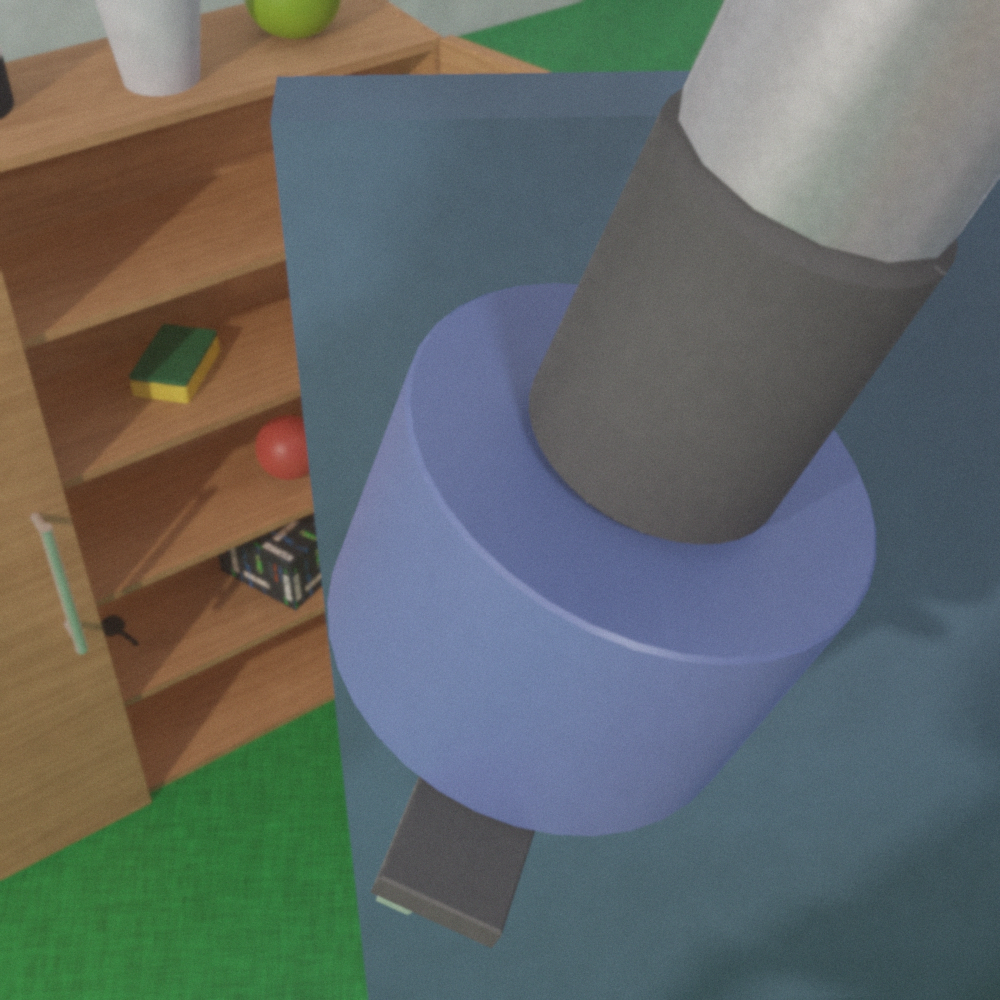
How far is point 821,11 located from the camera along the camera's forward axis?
14.7cm

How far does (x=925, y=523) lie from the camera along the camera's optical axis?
1.155 feet

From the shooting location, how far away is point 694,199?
0.165 m

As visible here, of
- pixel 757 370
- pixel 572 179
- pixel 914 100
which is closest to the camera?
pixel 914 100

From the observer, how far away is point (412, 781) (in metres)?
0.416

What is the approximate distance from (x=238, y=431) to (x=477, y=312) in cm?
128.0

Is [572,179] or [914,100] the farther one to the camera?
[572,179]

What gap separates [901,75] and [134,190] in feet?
3.846

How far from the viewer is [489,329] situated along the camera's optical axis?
0.729 ft

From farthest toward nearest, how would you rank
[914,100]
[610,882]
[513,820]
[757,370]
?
[610,882]
[513,820]
[757,370]
[914,100]

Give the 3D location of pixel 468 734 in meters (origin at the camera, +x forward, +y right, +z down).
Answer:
(0.211, -0.005, 0.037)

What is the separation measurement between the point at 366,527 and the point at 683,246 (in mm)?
77

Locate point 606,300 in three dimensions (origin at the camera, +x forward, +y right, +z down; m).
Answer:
(0.184, 0.015, -0.027)

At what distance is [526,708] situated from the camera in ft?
0.661

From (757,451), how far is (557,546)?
1.25 inches

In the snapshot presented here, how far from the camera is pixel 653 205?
0.565 ft

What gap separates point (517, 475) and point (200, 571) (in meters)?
1.372

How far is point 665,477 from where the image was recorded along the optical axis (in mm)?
189

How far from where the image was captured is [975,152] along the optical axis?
0.503 ft

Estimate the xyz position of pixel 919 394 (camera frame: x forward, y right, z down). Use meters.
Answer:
(0.322, 0.101, -0.025)

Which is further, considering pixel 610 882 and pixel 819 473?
pixel 610 882

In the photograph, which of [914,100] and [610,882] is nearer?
[914,100]

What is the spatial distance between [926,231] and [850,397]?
0.097 ft
